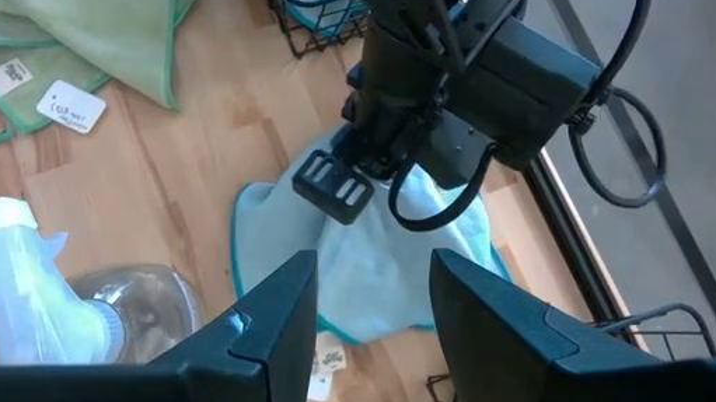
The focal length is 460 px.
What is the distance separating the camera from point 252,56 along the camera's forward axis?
0.454 m

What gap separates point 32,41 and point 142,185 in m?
0.164

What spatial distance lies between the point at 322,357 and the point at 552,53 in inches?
11.79

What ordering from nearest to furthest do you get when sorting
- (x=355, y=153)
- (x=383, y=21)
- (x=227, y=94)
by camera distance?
(x=383, y=21)
(x=355, y=153)
(x=227, y=94)

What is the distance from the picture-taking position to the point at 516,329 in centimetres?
7.0

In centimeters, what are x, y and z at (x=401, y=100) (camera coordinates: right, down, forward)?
(2.8, -6.5, 29.6)

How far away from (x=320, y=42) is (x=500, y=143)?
27.0 centimetres

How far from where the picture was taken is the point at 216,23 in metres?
0.453

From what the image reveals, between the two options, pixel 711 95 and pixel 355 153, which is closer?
pixel 355 153

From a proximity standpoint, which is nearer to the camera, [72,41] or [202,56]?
[72,41]

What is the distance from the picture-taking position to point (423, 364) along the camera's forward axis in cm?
42.4

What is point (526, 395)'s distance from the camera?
68 millimetres

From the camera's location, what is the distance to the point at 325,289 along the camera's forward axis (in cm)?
39.8

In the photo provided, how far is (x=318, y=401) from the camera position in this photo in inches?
15.55

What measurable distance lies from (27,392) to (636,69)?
6.755ft

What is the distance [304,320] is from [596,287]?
0.473 metres

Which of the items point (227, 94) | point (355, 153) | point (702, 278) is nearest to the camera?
point (355, 153)

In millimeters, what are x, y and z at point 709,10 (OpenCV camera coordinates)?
(1439, -780, 1882)

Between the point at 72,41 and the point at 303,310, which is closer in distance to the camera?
the point at 303,310

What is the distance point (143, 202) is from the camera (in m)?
0.397

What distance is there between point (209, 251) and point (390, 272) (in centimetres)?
16.2

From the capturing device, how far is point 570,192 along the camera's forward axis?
59.75 inches

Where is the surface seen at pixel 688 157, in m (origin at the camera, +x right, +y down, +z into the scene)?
(1.201, -0.158, 1.676)
